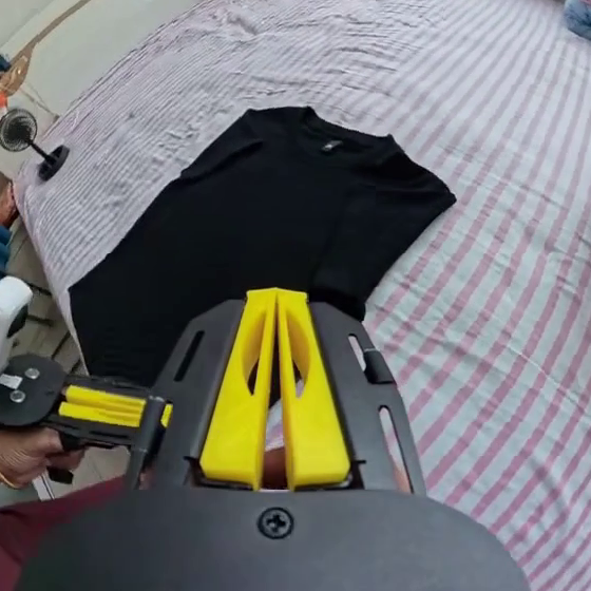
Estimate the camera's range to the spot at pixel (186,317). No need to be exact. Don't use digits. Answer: Nineteen inches
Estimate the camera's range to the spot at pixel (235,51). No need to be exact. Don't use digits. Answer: Thirty-three inches
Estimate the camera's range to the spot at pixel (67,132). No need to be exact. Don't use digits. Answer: Forty inches
